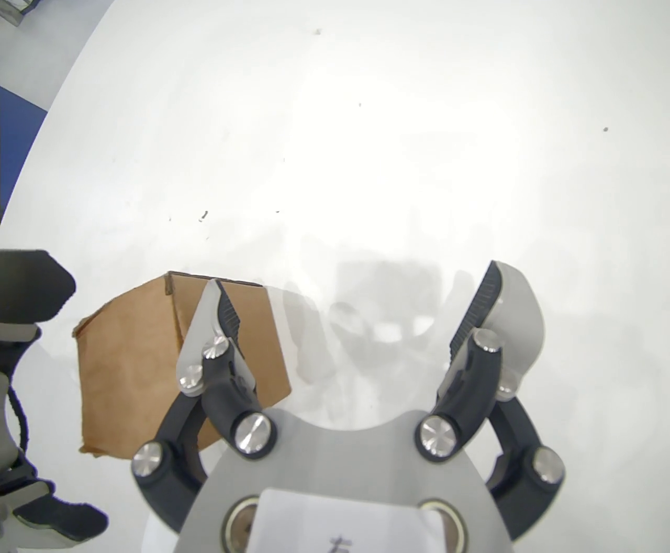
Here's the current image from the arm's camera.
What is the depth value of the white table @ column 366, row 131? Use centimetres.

19.9

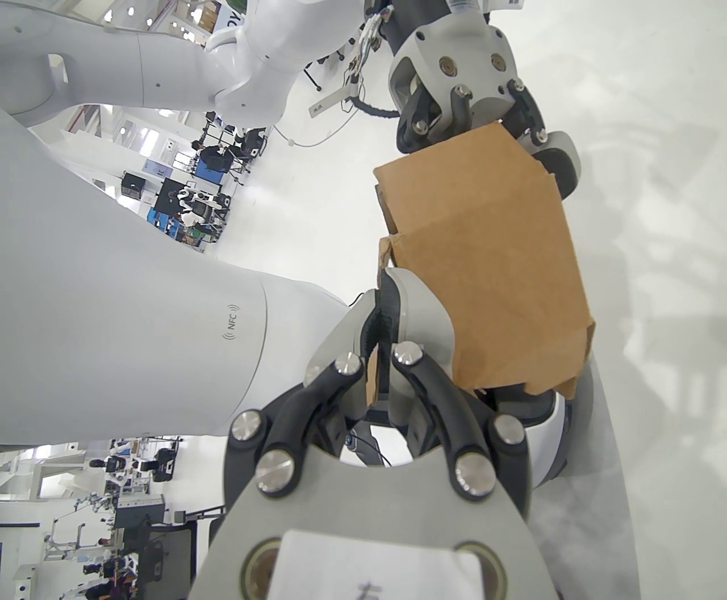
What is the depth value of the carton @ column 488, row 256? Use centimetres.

12.3

